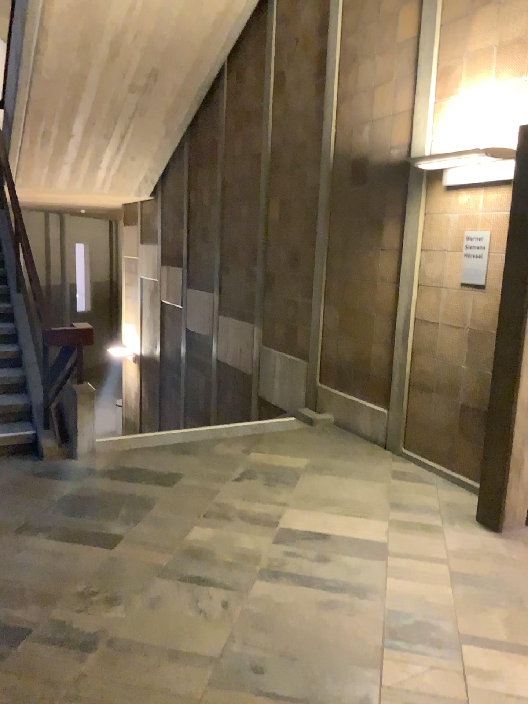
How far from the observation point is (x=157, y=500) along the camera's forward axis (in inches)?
138

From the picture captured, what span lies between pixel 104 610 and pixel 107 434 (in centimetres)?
240

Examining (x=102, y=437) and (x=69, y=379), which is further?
(x=102, y=437)

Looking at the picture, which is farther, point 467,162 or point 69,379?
point 69,379

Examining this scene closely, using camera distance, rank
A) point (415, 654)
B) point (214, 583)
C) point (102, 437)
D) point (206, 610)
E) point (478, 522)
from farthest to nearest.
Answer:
1. point (102, 437)
2. point (478, 522)
3. point (214, 583)
4. point (206, 610)
5. point (415, 654)

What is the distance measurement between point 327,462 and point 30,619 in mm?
2384

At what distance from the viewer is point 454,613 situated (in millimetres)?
2543

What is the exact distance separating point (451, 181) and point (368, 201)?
93 cm

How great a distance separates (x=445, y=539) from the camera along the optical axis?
320cm

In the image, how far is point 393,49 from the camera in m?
4.42

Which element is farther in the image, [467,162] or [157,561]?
[467,162]

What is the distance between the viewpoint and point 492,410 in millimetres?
3303

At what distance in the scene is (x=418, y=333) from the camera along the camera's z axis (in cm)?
434

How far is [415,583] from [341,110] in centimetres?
378

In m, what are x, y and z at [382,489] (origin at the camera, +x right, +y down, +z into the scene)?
(0.78, 0.95, 3.84)

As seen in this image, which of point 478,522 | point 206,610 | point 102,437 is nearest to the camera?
point 206,610

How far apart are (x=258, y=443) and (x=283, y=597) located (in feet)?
6.79

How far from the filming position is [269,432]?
4.94 meters

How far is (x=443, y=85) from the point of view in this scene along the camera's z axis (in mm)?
3986

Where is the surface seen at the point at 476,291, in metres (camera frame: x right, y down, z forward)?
(1.39, -0.34, 3.83)

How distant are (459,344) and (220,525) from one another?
2.01 meters

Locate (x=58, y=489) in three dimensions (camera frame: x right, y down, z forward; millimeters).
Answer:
(-1268, 898, 3619)

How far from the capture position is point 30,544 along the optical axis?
2957 millimetres
